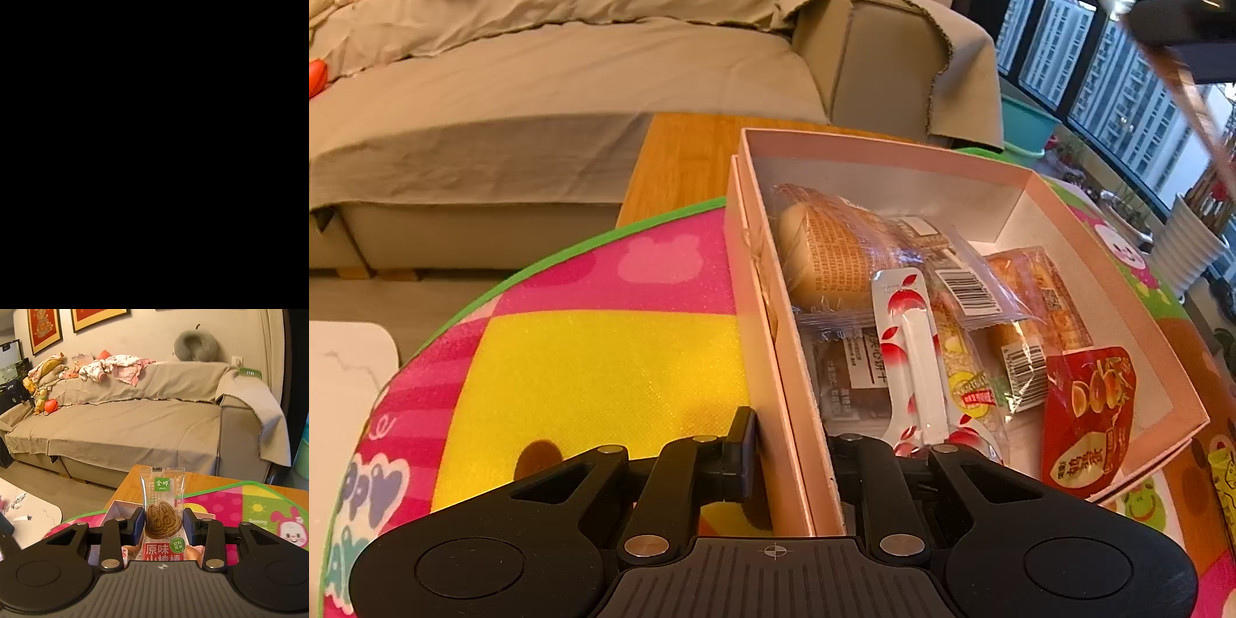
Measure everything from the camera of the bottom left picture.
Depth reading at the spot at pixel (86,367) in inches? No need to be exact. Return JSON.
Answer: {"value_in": 53}
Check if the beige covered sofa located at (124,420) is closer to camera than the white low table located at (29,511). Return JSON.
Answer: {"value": false}
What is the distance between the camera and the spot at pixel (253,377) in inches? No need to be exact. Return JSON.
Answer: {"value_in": 36}
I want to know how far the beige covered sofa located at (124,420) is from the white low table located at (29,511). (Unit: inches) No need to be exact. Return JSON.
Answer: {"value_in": 28}
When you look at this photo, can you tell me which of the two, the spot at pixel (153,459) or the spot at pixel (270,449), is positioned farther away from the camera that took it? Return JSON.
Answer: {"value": "spot at pixel (153,459)"}
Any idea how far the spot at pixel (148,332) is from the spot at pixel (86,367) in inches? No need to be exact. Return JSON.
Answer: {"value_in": 24}
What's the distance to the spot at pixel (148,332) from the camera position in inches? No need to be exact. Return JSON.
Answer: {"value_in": 47}
